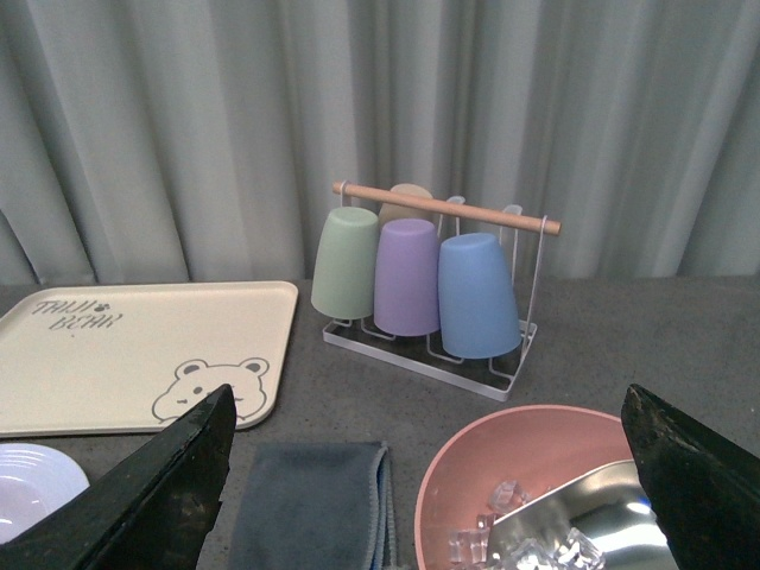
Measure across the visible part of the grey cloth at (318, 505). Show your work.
Physical span ~ 12.2 cm
Edge pixels: (240, 505), (392, 505)
Apparent span = 392 - 240 = 152 px
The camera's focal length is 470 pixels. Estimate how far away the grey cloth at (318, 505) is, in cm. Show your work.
Distance from the camera = focal length * physical span / apparent span = 470 * 12.2 / 152 = 37.7 cm
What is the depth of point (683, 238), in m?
0.67
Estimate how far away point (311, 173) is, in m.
0.66
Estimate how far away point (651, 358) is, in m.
0.54
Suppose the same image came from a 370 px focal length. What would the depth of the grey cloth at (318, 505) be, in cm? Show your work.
Distance from the camera = focal length * physical span / apparent span = 370 * 12.2 / 152 = 29.7 cm
